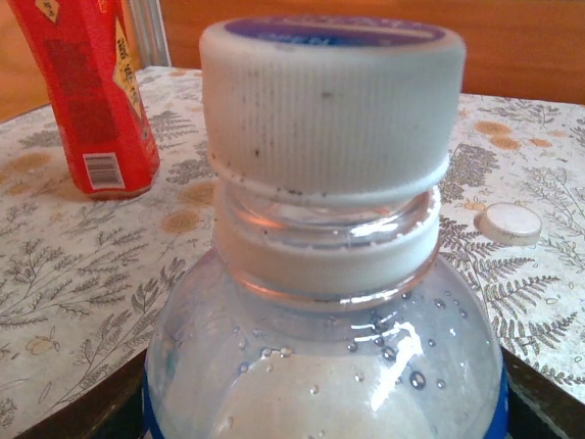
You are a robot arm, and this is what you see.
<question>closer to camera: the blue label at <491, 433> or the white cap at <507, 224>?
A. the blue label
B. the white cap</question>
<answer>A</answer>
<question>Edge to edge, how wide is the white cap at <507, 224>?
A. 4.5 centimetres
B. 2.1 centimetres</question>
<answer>A</answer>
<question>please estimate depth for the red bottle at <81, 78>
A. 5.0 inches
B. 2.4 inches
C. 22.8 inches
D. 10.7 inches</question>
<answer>D</answer>
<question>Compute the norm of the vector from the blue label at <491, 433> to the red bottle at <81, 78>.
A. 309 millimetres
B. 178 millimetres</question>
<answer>A</answer>
